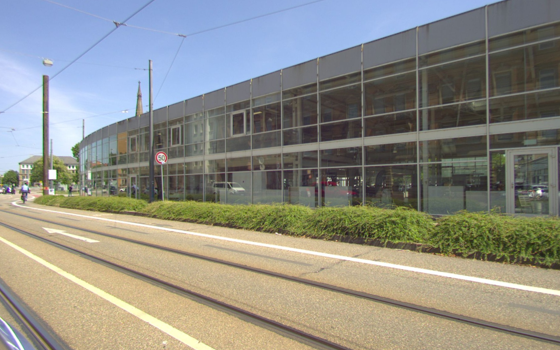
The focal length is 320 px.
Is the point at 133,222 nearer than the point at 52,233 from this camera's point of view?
No

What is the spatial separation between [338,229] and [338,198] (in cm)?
606

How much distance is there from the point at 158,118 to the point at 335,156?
44.4 ft

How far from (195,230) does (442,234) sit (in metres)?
7.16

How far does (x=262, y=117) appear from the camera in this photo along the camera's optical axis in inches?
871

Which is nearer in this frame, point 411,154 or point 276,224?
point 276,224

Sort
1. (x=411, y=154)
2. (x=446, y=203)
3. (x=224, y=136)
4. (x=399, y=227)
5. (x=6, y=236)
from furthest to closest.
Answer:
(x=411, y=154) → (x=224, y=136) → (x=446, y=203) → (x=6, y=236) → (x=399, y=227)

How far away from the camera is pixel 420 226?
776 cm

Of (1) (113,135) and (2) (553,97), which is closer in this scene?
(2) (553,97)

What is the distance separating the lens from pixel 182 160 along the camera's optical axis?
21.7m

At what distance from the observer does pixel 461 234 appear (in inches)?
268

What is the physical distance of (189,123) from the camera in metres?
21.3

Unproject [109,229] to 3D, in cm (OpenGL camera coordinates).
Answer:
(-586, -183, -1068)

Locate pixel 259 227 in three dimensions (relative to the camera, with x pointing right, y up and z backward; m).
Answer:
(-0.68, -1.64, -10.23)

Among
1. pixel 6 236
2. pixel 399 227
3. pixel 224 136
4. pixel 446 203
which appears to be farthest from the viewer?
pixel 224 136

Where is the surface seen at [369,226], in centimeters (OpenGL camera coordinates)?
(223, -126, -804)

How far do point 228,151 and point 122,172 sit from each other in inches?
657

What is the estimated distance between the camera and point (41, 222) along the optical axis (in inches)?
522

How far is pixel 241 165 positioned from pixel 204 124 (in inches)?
145

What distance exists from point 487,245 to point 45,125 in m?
38.6

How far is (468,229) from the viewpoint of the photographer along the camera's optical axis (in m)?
6.80

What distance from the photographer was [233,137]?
1842 centimetres

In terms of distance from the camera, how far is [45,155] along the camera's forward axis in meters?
31.7
